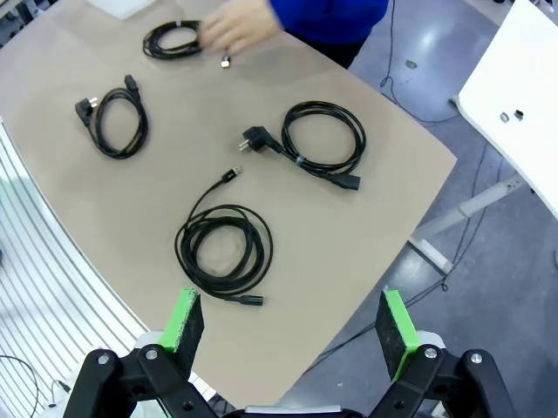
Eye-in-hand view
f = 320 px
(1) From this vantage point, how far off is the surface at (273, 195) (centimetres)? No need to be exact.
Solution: 50
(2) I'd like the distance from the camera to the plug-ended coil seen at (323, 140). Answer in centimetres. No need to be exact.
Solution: 54
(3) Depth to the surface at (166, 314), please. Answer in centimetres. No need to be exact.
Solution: 44
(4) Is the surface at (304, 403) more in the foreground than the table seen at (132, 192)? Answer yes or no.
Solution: No
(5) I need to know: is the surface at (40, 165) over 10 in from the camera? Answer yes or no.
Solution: Yes
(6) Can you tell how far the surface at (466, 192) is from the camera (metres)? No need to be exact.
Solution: 1.54
